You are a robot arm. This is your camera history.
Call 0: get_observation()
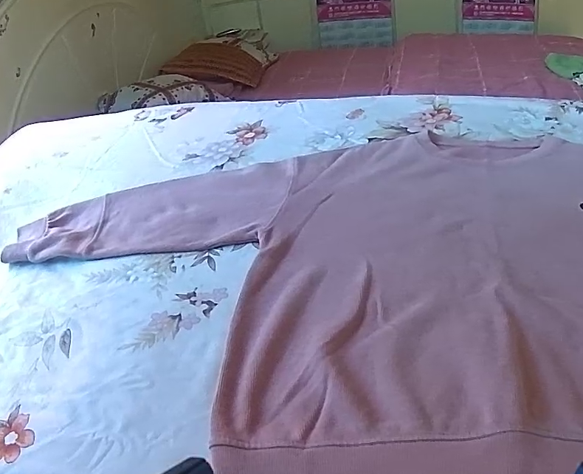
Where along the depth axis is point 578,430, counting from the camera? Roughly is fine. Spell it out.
Three hundred thirty millimetres.
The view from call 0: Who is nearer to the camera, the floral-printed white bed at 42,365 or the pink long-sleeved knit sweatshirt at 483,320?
The pink long-sleeved knit sweatshirt.
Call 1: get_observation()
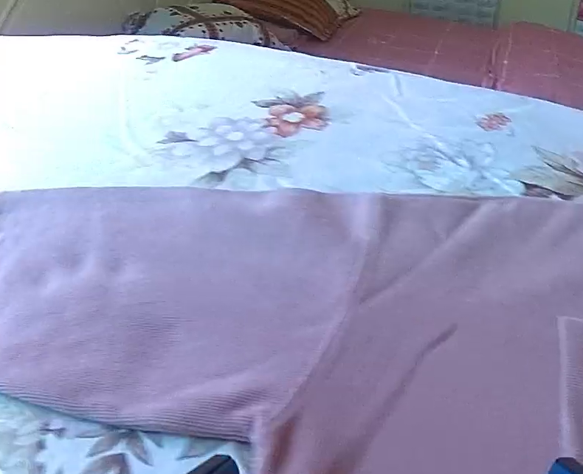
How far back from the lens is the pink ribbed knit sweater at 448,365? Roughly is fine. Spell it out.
Two hundred forty millimetres.
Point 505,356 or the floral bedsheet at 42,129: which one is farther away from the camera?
The floral bedsheet at 42,129.
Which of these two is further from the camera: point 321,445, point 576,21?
Point 576,21.
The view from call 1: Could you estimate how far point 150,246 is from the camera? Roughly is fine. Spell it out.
Three hundred twenty-five millimetres.
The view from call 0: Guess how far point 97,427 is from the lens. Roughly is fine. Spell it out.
Four hundred twenty-four millimetres.
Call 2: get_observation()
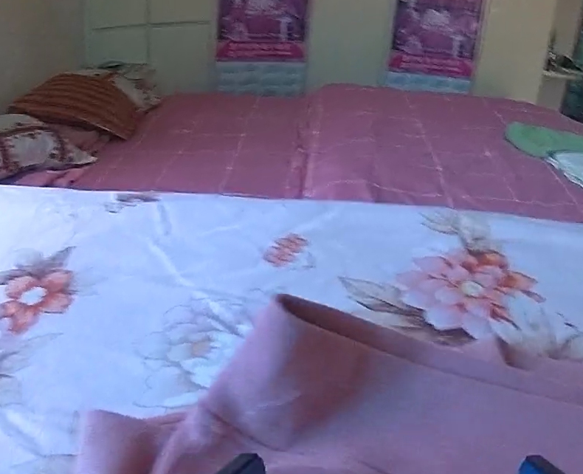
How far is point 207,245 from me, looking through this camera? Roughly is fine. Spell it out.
Three hundred seventy-three millimetres.
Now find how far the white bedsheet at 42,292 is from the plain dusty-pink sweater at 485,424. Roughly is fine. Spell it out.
Two hundred seventy-three millimetres.
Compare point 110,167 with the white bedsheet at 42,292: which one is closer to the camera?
The white bedsheet at 42,292.
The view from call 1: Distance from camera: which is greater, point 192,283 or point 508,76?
Point 508,76.
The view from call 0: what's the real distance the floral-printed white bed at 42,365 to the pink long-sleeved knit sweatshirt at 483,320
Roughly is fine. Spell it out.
Four hundred twenty-five millimetres.
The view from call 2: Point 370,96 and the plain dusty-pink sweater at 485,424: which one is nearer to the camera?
The plain dusty-pink sweater at 485,424.
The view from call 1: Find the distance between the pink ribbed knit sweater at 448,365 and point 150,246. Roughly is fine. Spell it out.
One hundred eighty-seven millimetres.
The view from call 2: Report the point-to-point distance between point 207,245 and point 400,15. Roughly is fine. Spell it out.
Two thousand one hundred fifty-five millimetres.
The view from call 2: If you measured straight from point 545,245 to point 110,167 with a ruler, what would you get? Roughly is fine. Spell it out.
One thousand one hundred forty-eight millimetres.
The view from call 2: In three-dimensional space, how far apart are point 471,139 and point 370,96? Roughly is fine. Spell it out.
Four hundred fifty-three millimetres.
